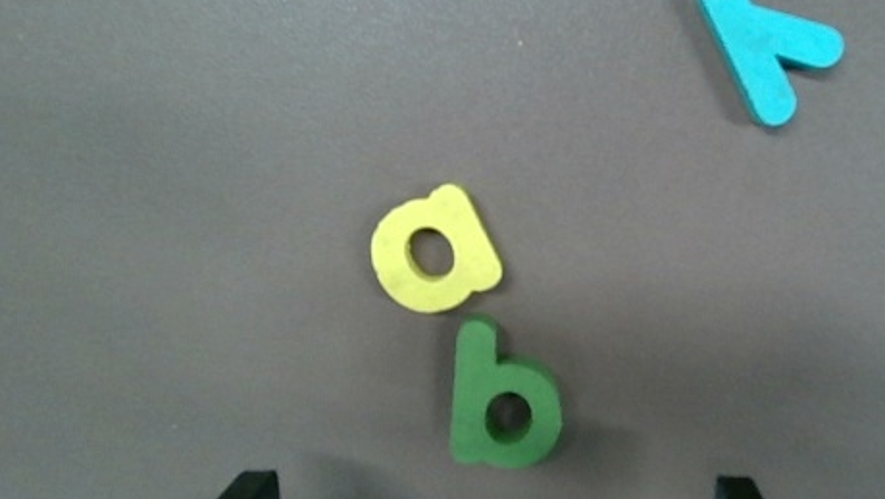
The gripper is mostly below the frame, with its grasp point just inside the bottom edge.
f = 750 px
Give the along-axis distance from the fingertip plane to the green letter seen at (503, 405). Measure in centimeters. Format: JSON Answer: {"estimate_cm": 0.9}
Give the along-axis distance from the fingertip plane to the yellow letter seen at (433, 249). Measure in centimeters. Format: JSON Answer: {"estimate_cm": 0.9}
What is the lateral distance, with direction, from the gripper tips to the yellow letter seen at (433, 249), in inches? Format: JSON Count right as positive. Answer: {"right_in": -0.6}
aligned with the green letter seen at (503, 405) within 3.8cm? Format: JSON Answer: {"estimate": true}
